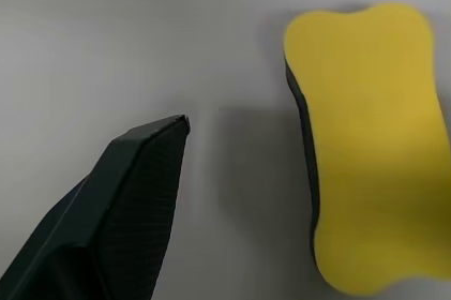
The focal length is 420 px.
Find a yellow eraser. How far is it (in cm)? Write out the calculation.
Position in the image: (395, 219)
Opposite edges: (356, 12), (405, 278)
Apparent size = √((405 − 356)² + (278 − 12)²) = 270 px
Actual size ≈ 6.1 cm
Depth = focal length × actual size / apparent size = 420 × 6.1 / 270 = 9.5 cm
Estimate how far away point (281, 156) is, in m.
0.112
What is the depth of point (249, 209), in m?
0.107
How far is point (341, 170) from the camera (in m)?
0.093
